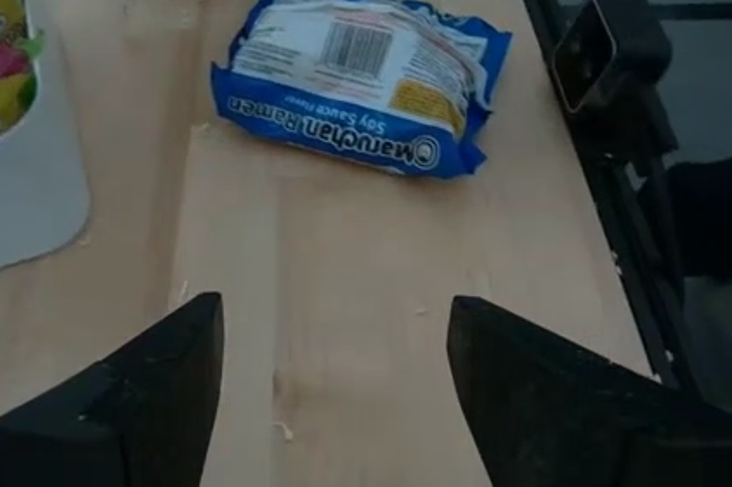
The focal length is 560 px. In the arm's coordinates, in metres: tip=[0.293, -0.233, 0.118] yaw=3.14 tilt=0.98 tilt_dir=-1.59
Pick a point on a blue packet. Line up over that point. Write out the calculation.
Blue packet: at (358, 80)
Going straight down, the gripper lands at: (311, 473)
Offset right in the image ~ 0.024 m
Offset up in the image ~ 0.162 m
Image right, in the arm's axes = (cos(yaw), sin(yaw)) = (cos(3.14), sin(3.14)) = (-1.000, 0.002)
Image up, in the arm's axes = (-sin(yaw), cos(yaw)) = (-0.002, -1.000)
Move = offset right * image right + offset up * image up = 0.024 * (-1.000, 0.002) + 0.162 * (-0.002, -1.000) = (-0.024, -0.162) m
Goal = tip + move = (0.293, -0.233) + (-0.024, -0.162) = (0.269, -0.395) m
Distance to move = sqrt((-0.024)**2 + (-0.162)**2) = 0.164 m
Lined up already (within 0.02 m)? 0.164 >= 0.02, so no
